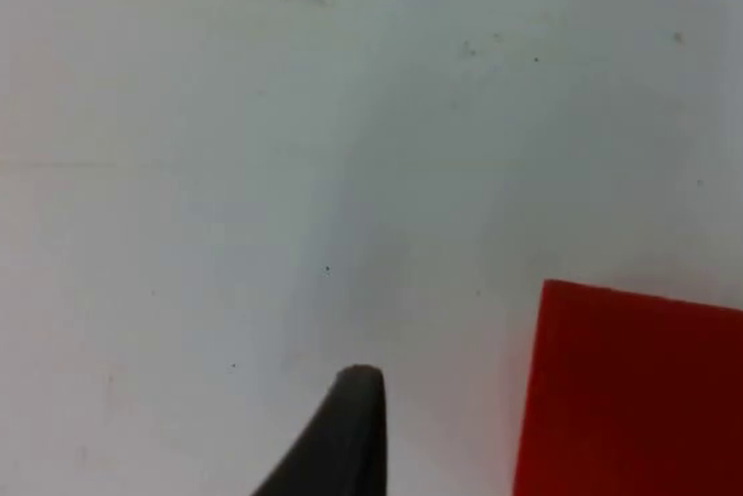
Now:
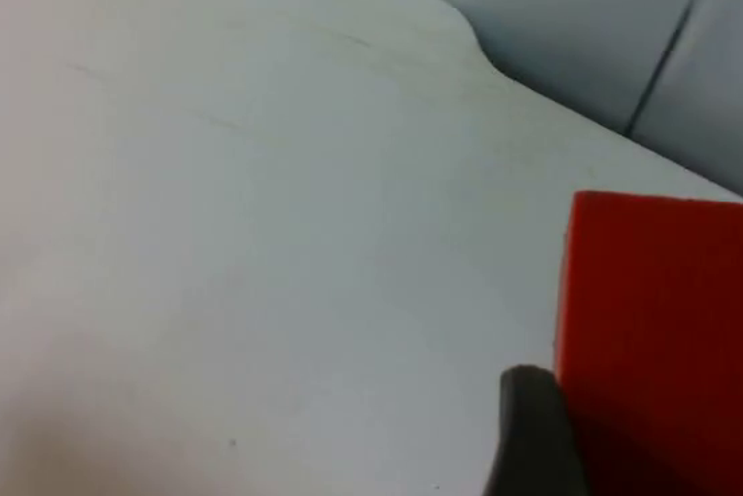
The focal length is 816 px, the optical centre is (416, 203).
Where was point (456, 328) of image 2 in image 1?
[475, 469]
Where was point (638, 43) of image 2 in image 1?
out of view
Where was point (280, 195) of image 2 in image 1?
[48, 285]
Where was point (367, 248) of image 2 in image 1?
[247, 344]
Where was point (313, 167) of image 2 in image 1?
[103, 208]
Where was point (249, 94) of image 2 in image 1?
out of view
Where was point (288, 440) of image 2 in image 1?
out of view
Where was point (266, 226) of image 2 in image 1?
[32, 358]
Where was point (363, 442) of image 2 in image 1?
out of view
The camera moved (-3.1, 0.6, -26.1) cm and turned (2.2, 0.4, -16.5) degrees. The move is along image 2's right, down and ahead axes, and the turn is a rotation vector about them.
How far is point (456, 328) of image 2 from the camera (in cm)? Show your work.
Match in image 1: (475, 469)
Lens distortion: small
Without the rotation = (475, 469) rotated by (-2.2, -0.4, 16.5) degrees = (387, 509)
Parallax in y = 509 - 328 = 181 px
Pixels from centre = 509 - 203 = 306 px
Depth = (focal length * move down - pixels from centre * move ahead) / parallax = (816 * 0.6 - 306 * (-26.1)) / 181 = (489.6 - (-7986.6)) / 181 = 8476.2 / 181 = 46.8 cm
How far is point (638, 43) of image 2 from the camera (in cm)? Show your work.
Match in image 1: out of view, so can't triangulate
Depth ~ 49.7 cm
